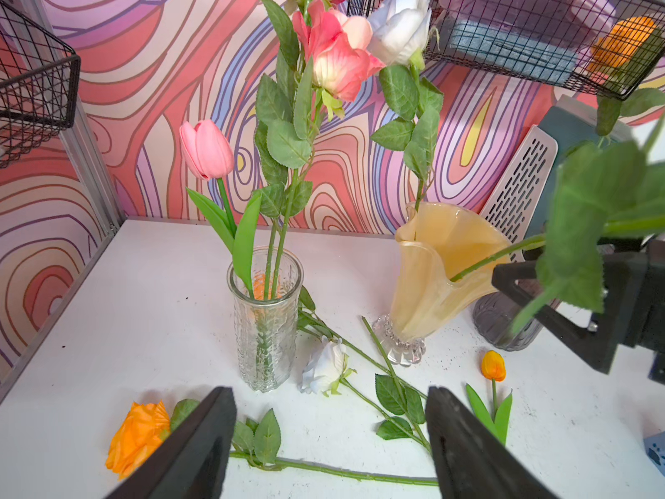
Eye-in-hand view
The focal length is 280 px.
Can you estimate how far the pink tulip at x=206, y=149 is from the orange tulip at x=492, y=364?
Around 495 millimeters, point to point.
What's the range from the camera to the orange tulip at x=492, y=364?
Maybe 448 millimeters.
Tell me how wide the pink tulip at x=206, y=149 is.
About 35 millimeters across.
